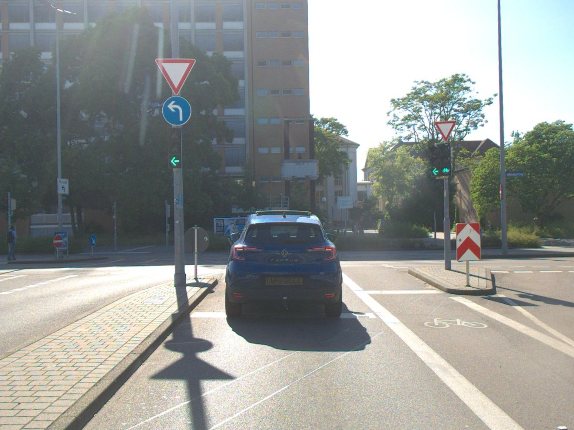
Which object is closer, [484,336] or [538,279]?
[484,336]

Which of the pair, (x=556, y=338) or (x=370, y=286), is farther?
(x=370, y=286)

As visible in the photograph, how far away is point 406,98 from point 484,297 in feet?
186

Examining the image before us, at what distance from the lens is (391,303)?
10.7 meters

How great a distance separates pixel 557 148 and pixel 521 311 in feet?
117

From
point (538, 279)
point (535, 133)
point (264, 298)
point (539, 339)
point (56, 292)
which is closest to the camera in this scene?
point (539, 339)

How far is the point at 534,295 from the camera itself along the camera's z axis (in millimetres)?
11501

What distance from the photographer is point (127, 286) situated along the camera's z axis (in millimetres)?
13779

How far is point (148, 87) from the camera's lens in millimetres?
57758

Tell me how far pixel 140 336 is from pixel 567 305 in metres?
7.33

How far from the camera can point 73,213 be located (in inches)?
2176

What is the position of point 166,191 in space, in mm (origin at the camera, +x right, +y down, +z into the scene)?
(-9992, -1874, 49899)

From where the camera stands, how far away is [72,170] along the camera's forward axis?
1856 inches

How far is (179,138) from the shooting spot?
5343 cm

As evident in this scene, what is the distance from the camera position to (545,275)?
14.7 m

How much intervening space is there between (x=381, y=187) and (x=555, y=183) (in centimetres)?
3121

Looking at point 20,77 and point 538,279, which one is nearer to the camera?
point 538,279

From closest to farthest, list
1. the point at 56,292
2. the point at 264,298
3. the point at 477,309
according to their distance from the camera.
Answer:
the point at 264,298 → the point at 477,309 → the point at 56,292

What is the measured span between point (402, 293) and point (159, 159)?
42.5 m

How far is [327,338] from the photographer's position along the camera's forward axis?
25.0 feet

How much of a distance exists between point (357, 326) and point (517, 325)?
7.36 feet

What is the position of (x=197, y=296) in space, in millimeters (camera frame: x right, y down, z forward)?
(-1598, 1400, 10729)

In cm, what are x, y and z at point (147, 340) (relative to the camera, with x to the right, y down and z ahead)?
(-160, 137, 691)
